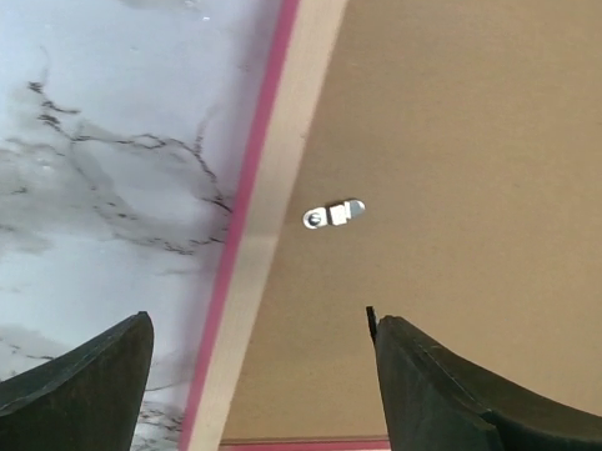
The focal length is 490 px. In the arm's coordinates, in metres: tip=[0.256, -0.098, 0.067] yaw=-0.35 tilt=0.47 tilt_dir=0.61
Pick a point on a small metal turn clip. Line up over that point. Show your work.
Small metal turn clip: at (339, 214)
Going straight down, the gripper lands at: (241, 268)
Gap right in the image ≈ 0.040 m
Gap up in the image ≈ 0.015 m
Image right, in the arm's axes = (cos(yaw), sin(yaw)) = (cos(-0.35), sin(-0.35)) = (0.939, -0.343)
Image up, in the arm's axes = (-sin(yaw), cos(yaw)) = (0.343, 0.939)
Move = gap right · image right + gap up · image up = 0.040 · (0.939, -0.343) + 0.015 · (0.343, 0.939) = (0.043, 0.000) m
New position = tip + move = (0.256, -0.098) + (0.043, 0.000) = (0.299, -0.098) m
Length of the move = √(0.043² + 0.000²) = 0.043 m
Lined up before the move (within 0.02 m)? 0.043 ≥ 0.02, so no
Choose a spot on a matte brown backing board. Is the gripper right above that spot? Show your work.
Matte brown backing board: at (500, 114)
Going straight down, the gripper lands at: (241, 268)
Gap right in the image ≈ 0.108 m
Gap up in the image ≈ 0.049 m
Image right, in the arm's axes = (cos(yaw), sin(yaw)) = (cos(-0.35), sin(-0.35)) = (0.939, -0.343)
Image up, in the arm's axes = (-sin(yaw), cos(yaw)) = (0.343, 0.939)
Move = gap right · image right + gap up · image up = 0.108 · (0.939, -0.343) + 0.049 · (0.343, 0.939) = (0.118, 0.009) m
New position = tip + move = (0.256, -0.098) + (0.118, 0.009) = (0.374, -0.089) m
Length of the move = √(0.118² + 0.009²) = 0.118 m
Lined up (within 0.02 m)? 0.118 ≥ 0.02, so no
